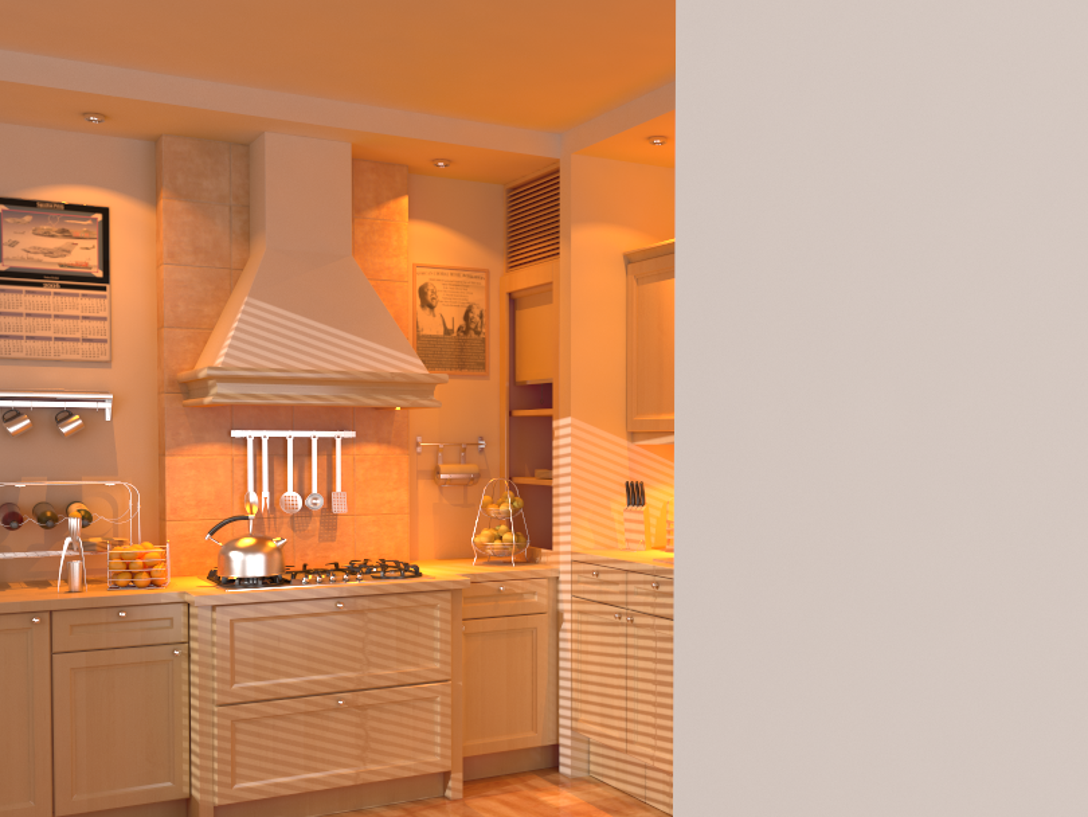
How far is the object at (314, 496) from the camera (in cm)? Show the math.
Edges: (314, 432), (314, 511)
Real span ≈ 32.2 cm
Span in the image = 511 − 432 = 79 px
Focal length ≈ 1190 px
Depth = focal length × real span / span in the image = 1190 × 32.2 / 79 = 485.0 cm
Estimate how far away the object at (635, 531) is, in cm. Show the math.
Edges: (636, 505), (639, 551)
Real span ≈ 19.4 cm
Span in the image = √((639 − 636)² + (551 − 505)²) = 46 px
Depth = focal length × real span / span in the image = 1190 × 19.4 / 46 = 501.9 cm
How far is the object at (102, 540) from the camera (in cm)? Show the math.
Edges: (81, 540), (129, 541)
Real span ≈ 18.1 cm
Span in the image = √((129 − 81)² + (541 − 540)²) = 48 px
Depth = focal length × real span / span in the image = 1190 × 18.1 / 48 = 448.7 cm
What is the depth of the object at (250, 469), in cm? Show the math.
Edges: (251, 434), (253, 513)
Real span ≈ 31.5 cm
Span in the image = √((253 − 251)² + (513 − 434)²) = 79 px
Depth = focal length × real span / span in the image = 1190 × 31.5 / 79 = 474.5 cm
